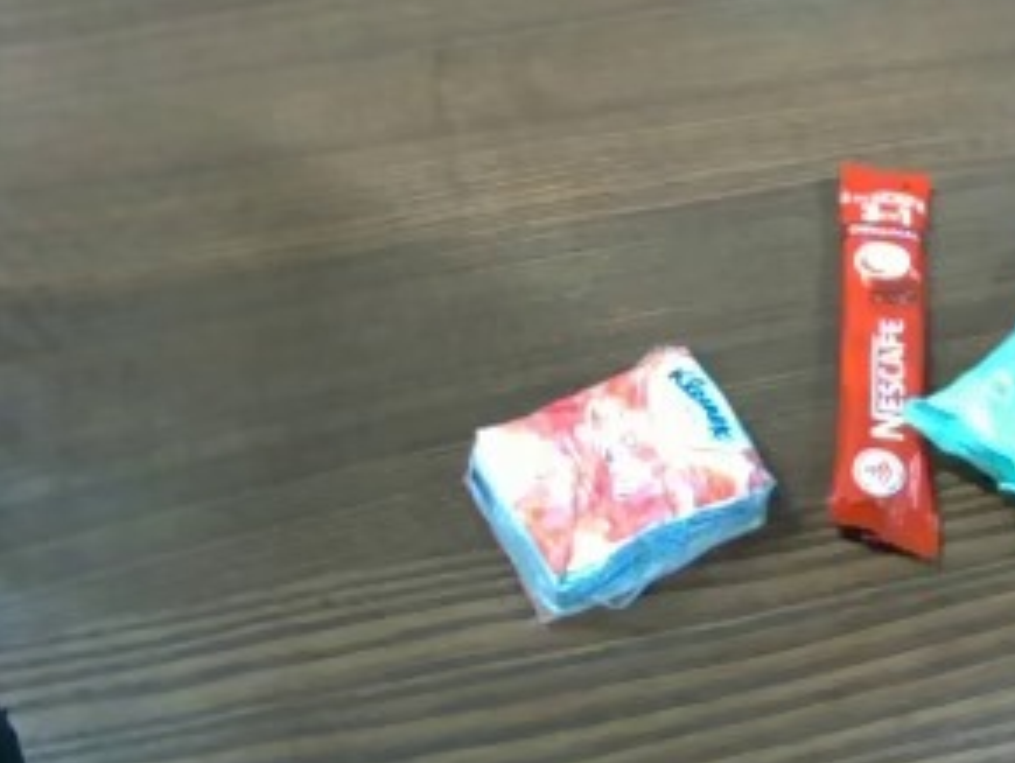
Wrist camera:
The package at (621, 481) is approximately 7.1 centimeters in width.
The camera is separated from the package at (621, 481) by 30.3 centimeters.
